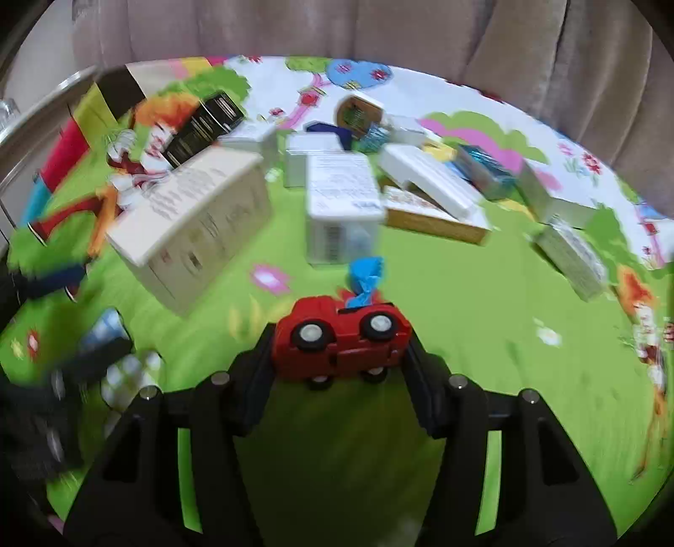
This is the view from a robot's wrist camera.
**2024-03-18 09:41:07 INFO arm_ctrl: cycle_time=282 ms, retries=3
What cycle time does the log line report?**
282 ms

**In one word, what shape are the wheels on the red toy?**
Round

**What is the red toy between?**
The two black gripper fingers

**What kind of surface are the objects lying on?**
They are lying on a mostly green fabric printed with colourful cartoon pictures.

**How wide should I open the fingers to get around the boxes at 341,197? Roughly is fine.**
4 centimeters.

